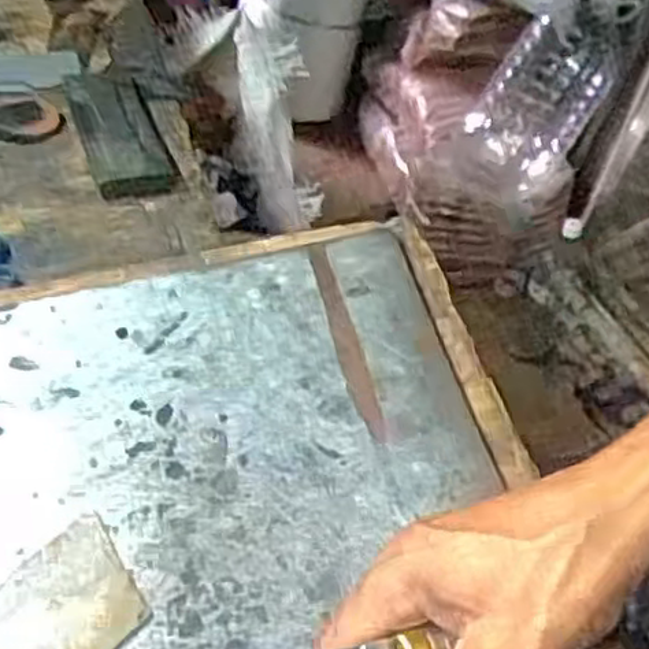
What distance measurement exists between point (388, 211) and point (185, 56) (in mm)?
1060

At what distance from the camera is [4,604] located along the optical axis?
0.40 metres

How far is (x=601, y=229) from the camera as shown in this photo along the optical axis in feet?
5.89

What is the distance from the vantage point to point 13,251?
59.4 centimetres

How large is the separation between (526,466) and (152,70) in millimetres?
516

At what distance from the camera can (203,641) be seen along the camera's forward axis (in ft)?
1.28

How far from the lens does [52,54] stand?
82.2cm

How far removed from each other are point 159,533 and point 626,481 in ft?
0.70

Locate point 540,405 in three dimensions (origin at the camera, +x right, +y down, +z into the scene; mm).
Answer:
(400, 151, 1737)

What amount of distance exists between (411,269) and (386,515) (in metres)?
0.16

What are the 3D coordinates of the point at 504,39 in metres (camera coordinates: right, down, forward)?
(0.376, -0.596, 1.952)

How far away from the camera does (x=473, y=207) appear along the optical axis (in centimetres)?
176.1

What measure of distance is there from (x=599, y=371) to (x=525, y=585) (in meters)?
1.50

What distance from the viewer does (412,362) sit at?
487 millimetres

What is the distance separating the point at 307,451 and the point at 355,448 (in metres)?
0.02

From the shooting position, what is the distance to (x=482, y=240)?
178.8 cm

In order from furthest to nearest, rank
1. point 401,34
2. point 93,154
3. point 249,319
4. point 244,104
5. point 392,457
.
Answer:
point 401,34, point 244,104, point 93,154, point 249,319, point 392,457

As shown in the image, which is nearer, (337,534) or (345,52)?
(337,534)

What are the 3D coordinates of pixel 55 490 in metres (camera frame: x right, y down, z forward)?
(-0.126, 0.078, 0.443)

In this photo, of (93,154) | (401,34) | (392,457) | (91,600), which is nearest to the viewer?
(91,600)

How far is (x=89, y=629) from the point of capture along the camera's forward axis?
1.283ft

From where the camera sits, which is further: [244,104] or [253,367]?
[244,104]

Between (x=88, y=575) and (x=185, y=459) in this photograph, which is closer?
(x=88, y=575)
